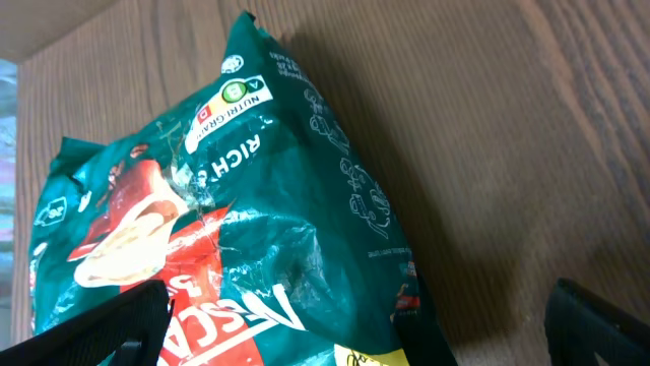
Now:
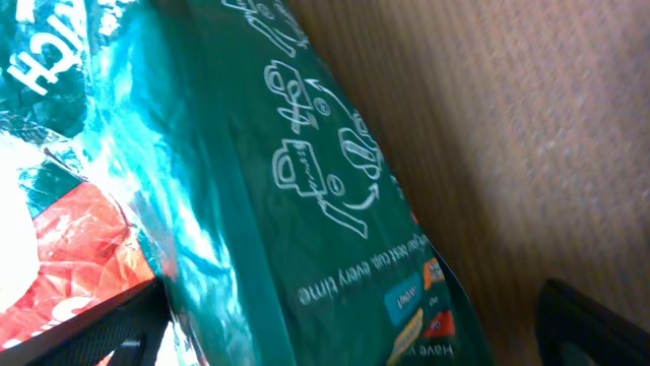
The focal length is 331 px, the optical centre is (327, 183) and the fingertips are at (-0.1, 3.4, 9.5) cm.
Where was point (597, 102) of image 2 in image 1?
[499, 164]
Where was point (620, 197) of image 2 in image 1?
[514, 214]
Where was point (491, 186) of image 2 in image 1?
[447, 209]
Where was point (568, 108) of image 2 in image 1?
[485, 167]
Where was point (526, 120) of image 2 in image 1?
[464, 173]
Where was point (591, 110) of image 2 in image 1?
[497, 168]
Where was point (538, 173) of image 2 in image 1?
[472, 202]
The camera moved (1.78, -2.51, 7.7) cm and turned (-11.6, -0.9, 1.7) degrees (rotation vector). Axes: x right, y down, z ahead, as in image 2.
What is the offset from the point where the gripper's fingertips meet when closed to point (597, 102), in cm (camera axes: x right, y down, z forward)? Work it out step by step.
Same point in image 1: (499, 164)
Lens distortion: small
Corrected for the turn = (499, 164) rotated by (11.6, 0.9, -1.7) degrees = (510, 89)
Disparity in x = 510 - 597 = -87 px
Pixels from centre = 510 - 327 = 183 px
Depth = (focal length * move right - pixels from centre * move ahead) / disparity = (331 * 1.78 - 183 * 7.7) / (-87) = (589.18 - 1409.1) / (-87) = -819.92 / (-87) = 9.4 cm
Right of the camera = (x - centre x) * depth / focal length = (597 - 327) * 9.4 / 331 = 7.7 cm
Down from the camera = (y - centre y) * depth / focal length = (102 - 183) * 9.4 / 331 = -2.3 cm
Offset = (right, down, depth) - fingertips = (7.7, -2.3, 9.4) - (-0.1, 3.4, 9.5) = (7.8, -5.7, -0.1) cm
Between the fingers? no
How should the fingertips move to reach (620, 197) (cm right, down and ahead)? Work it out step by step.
Same point in image 1: (514, 214)
Lens distortion: small
Corrected for the turn = (514, 214) rotated by (11.6, 0.9, -1.7) degrees = (521, 141)
Disparity in x = 521 - 620 = -99 px
Pixels from centre = 521 - 327 = 194 px
Depth = (focal length * move right - pixels from centre * move ahead) / disparity = (331 * 1.78 - 194 * 7.7) / (-99) = (589.18 - 1493.8) / (-99) = -904.62 / (-99) = 9.1 cm
Right of the camera = (x - centre x) * depth / focal length = (620 - 327) * 9.1 / 331 = 8.1 cm
Down from the camera = (y - centre y) * depth / focal length = (197 - 183) * 9.1 / 331 = 0.4 cm
Offset = (right, down, depth) - fingertips = (8.1, 0.4, 9.1) - (-0.1, 3.4, 9.5) = (8.2, -3.0, -0.4) cm
Between the fingers? no
